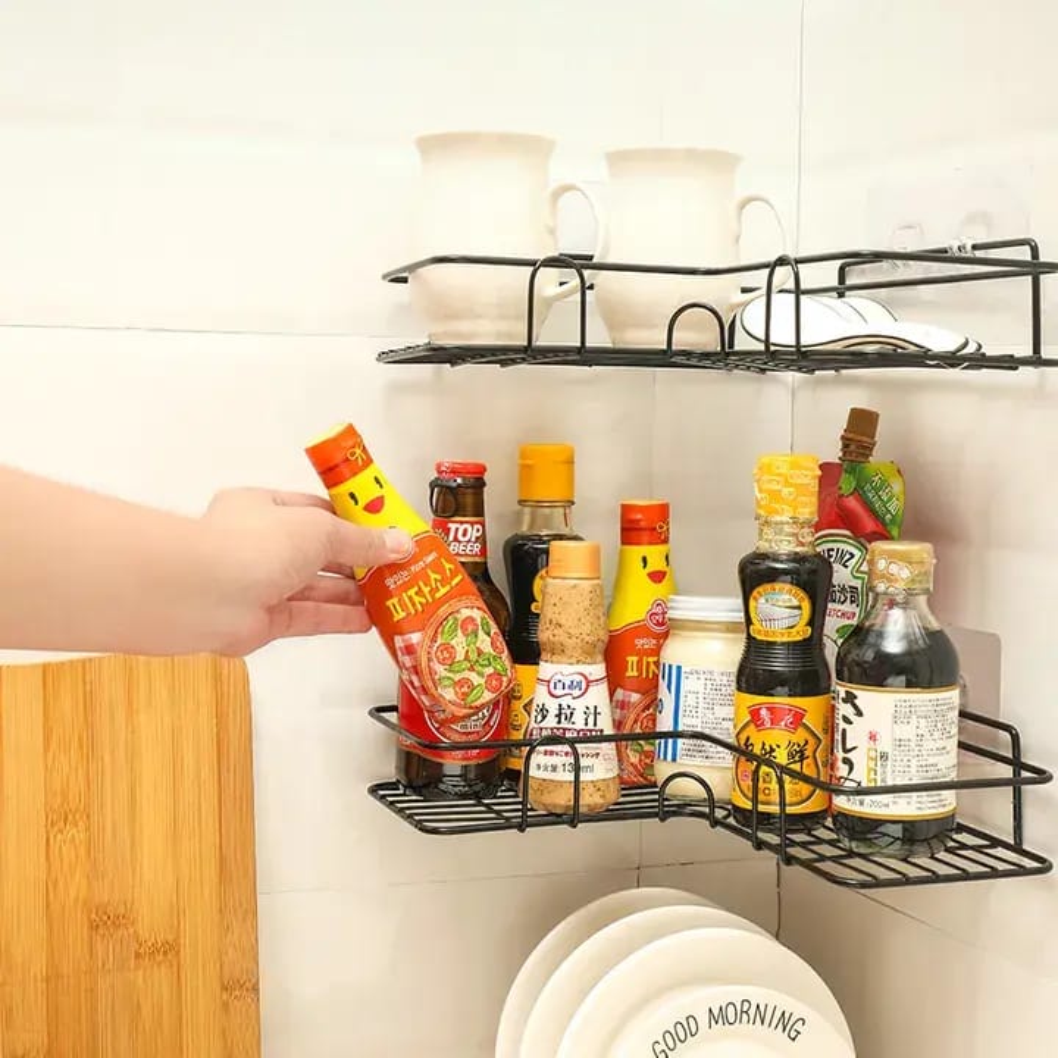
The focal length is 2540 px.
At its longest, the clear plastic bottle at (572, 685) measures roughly 0.5 feet.
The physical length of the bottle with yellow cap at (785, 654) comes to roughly 0.6 feet.
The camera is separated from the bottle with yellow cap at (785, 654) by 4.3 feet.
